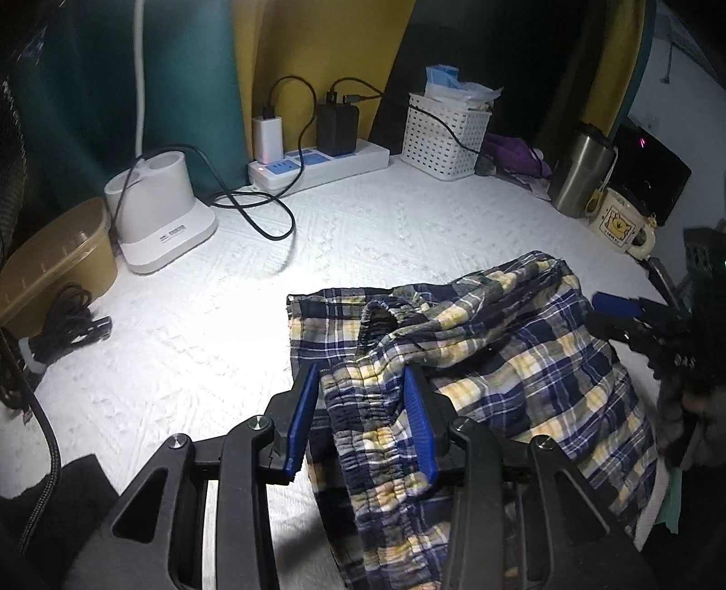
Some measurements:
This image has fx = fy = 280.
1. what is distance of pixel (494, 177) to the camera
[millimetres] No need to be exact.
401
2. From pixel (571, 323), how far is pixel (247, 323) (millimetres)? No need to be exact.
222
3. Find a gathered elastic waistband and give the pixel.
(367, 422)
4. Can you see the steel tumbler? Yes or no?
yes
